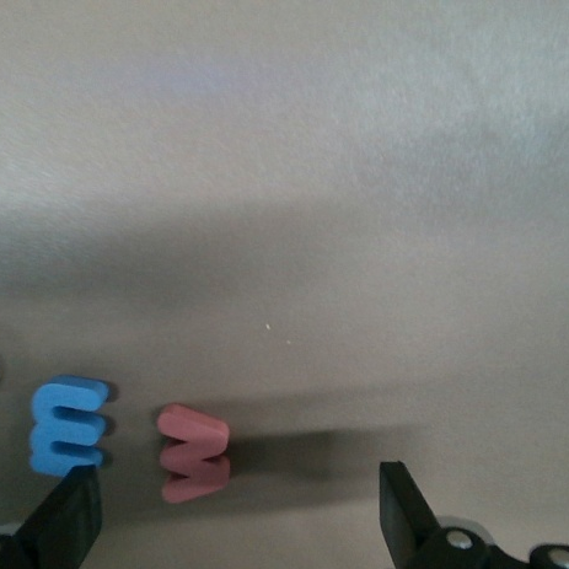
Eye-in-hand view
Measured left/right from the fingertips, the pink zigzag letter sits 1.6 cm left.
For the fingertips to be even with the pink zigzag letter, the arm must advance 0.7 cm.
